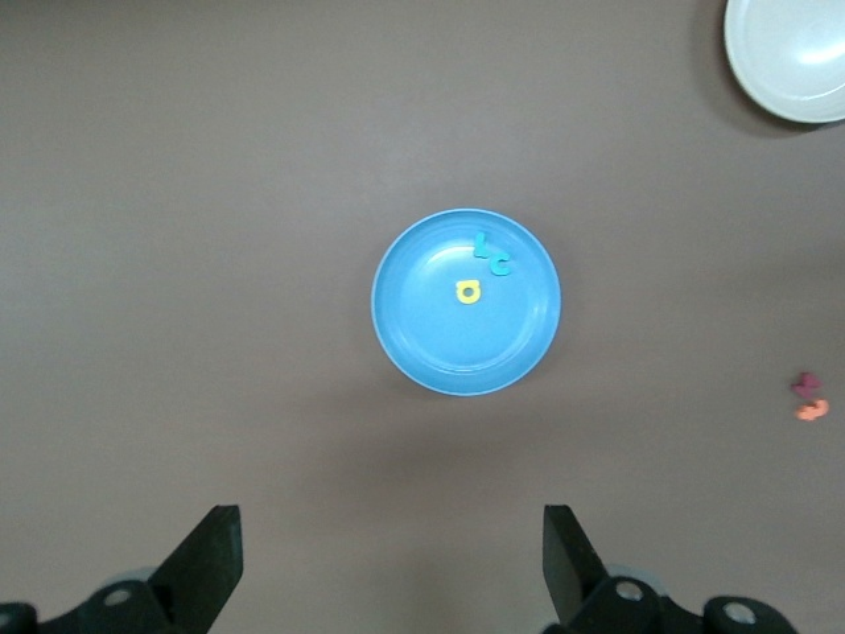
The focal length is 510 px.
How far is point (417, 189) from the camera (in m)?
0.55
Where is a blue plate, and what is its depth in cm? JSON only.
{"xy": [465, 287], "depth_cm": 55.1}
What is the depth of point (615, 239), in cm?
55.0
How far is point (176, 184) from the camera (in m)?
0.55
